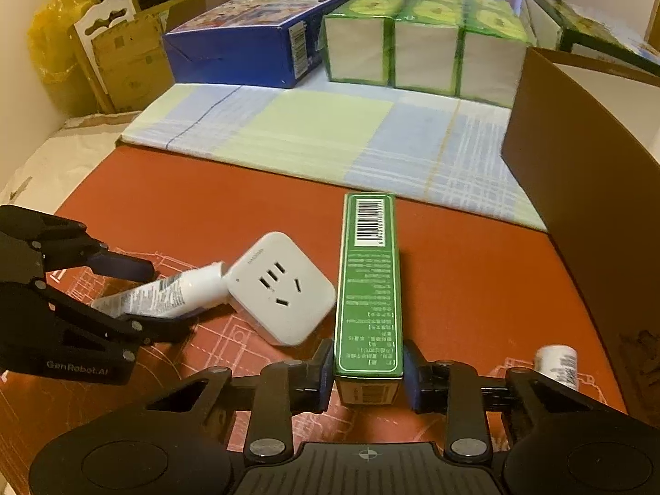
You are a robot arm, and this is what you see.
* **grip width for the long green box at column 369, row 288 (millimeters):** 26
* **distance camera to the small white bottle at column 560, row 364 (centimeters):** 16.9
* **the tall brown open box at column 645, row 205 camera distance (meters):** 0.144
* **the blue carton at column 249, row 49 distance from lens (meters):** 0.354
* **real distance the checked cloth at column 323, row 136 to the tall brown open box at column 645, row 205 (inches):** 11.3
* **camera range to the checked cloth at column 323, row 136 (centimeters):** 32.8
